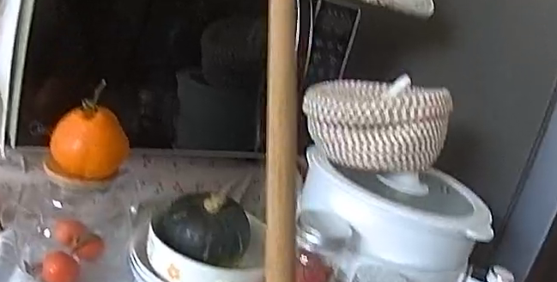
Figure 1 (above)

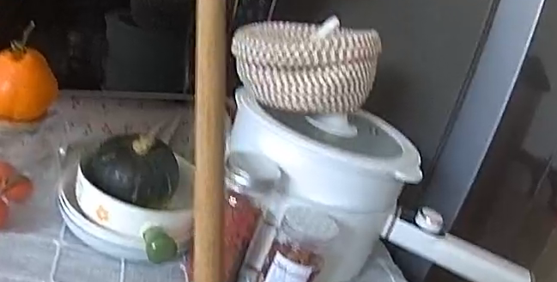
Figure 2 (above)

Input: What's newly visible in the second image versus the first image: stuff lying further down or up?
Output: Down.
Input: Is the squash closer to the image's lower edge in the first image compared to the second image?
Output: Yes.
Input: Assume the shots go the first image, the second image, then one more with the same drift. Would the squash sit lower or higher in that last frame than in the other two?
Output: Higher.
